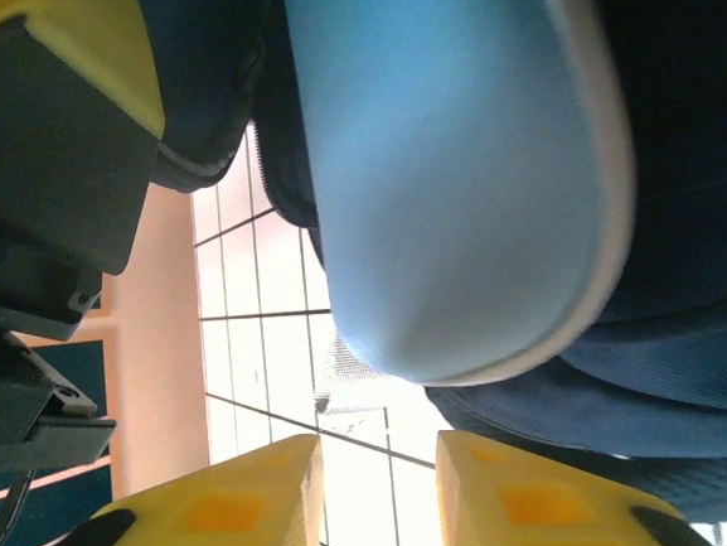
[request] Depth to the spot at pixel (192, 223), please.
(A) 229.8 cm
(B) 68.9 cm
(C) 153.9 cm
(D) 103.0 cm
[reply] B
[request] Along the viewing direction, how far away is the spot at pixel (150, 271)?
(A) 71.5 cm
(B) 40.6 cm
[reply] A
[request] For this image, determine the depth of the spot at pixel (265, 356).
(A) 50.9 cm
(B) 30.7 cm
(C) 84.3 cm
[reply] A
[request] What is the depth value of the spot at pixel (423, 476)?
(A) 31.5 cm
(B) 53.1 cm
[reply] A
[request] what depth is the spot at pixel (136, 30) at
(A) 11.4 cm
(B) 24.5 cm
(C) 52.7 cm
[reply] A
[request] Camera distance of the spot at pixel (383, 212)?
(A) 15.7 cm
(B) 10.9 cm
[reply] B
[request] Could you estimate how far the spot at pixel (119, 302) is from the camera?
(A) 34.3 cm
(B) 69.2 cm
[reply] B
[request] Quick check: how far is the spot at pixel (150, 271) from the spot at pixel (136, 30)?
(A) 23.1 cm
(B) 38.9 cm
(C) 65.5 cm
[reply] C
